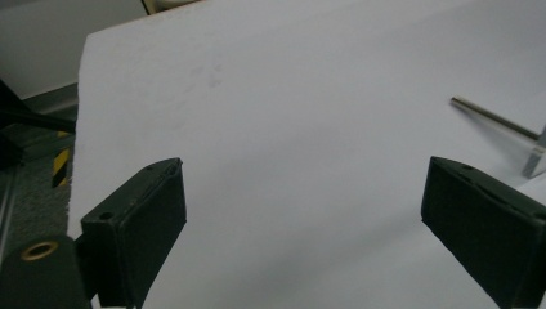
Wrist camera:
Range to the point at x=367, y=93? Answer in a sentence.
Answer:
In camera coordinates, the point at x=367, y=93 has a depth of 21.5 cm.
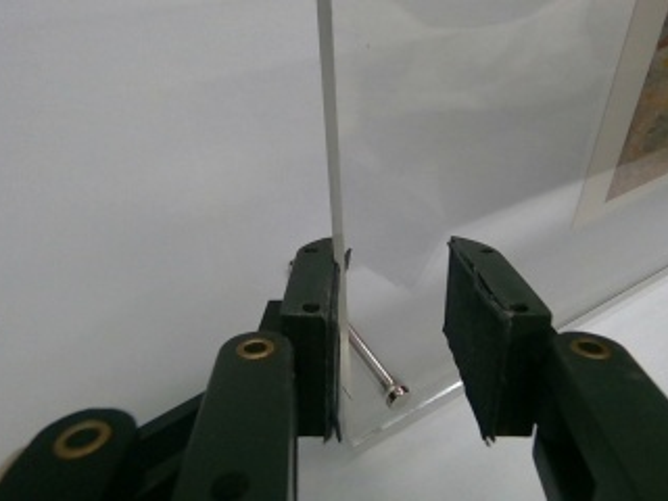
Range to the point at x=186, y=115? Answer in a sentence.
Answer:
In camera coordinates, the point at x=186, y=115 has a depth of 22.3 cm.
